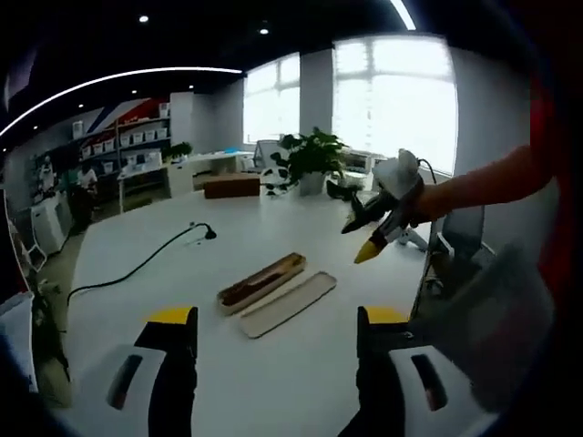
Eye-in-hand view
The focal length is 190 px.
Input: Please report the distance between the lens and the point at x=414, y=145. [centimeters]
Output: about 187.3 cm
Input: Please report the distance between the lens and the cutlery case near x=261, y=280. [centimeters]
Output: about 39.8 cm
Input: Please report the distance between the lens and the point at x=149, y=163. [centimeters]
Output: about 261.2 cm
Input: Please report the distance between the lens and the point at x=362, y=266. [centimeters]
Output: about 47.5 cm
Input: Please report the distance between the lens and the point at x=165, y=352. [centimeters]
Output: about 5.4 cm
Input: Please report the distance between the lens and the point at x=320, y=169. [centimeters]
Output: about 99.2 cm
